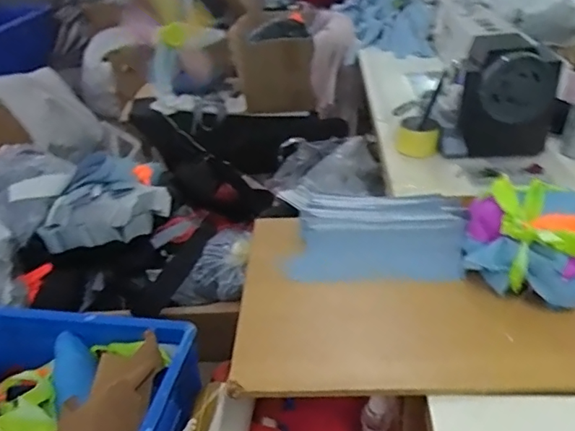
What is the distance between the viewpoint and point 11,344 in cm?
76.4

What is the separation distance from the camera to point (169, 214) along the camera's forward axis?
0.990 metres

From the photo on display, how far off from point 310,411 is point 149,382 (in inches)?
8.69

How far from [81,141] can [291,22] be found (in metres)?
1.103

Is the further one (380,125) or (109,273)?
(380,125)

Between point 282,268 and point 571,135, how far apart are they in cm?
61.2

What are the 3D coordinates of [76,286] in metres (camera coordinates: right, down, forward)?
(-0.396, 0.133, 0.955)

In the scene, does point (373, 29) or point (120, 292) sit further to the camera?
point (373, 29)

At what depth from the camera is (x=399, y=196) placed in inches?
33.35

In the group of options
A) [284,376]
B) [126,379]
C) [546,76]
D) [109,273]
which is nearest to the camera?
[284,376]

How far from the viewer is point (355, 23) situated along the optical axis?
1.771 metres

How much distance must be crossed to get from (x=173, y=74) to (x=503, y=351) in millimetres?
1727

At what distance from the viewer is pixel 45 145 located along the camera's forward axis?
6.819 feet

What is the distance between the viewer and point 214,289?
2.783 ft

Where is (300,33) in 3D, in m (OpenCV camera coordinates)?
(0.045, -0.641, 1.755)

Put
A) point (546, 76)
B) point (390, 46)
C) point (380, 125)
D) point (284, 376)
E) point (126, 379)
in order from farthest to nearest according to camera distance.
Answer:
1. point (390, 46)
2. point (380, 125)
3. point (546, 76)
4. point (126, 379)
5. point (284, 376)

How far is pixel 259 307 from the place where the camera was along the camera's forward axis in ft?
2.163

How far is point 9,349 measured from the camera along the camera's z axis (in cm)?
77.0

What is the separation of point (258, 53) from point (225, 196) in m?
0.734

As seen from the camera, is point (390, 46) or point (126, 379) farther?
point (390, 46)

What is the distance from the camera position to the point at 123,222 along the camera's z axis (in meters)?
0.945

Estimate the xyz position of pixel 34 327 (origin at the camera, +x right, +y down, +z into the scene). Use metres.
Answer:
(-0.377, 0.167, 0.758)

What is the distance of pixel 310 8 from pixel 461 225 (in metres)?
2.203
